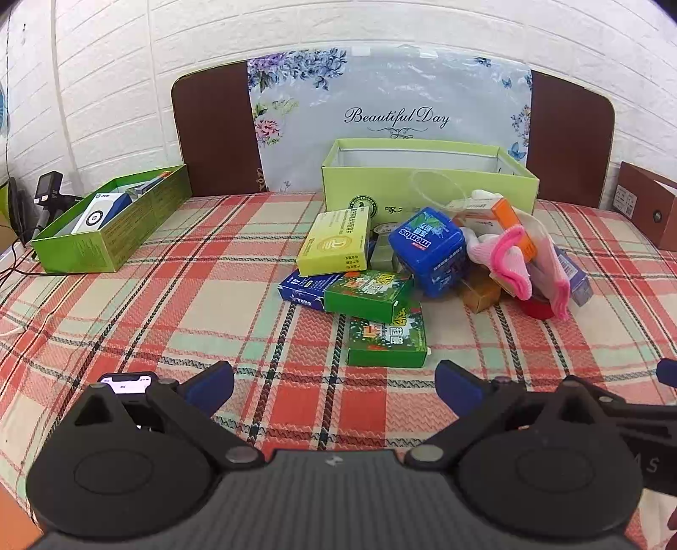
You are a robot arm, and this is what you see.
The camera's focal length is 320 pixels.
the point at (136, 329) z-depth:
11.2 in
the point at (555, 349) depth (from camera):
9.1 in
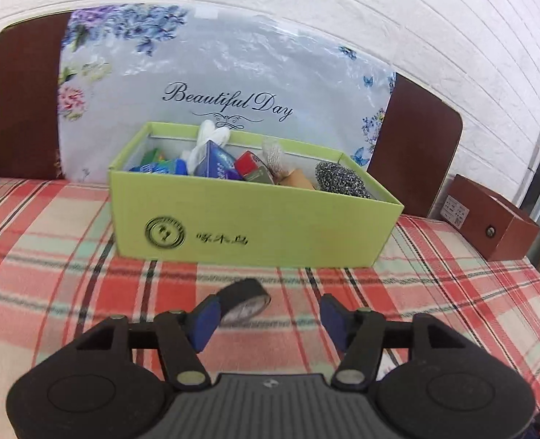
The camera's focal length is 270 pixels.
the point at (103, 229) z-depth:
9.7 in
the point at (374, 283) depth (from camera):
11.1 in
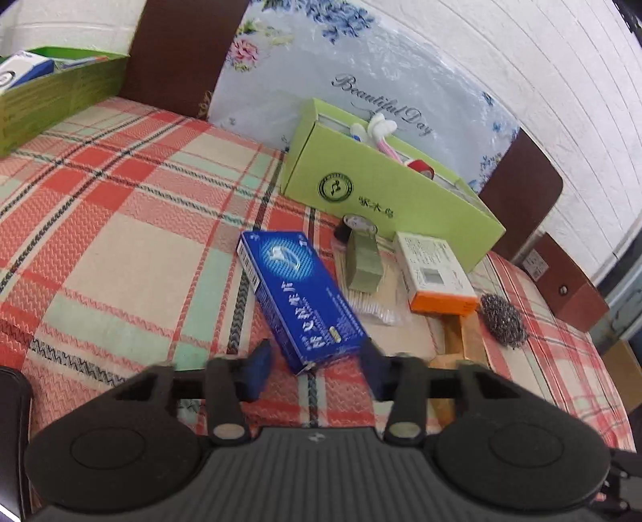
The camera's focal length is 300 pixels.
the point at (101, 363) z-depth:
4.5 in
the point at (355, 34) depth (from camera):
12.3 in
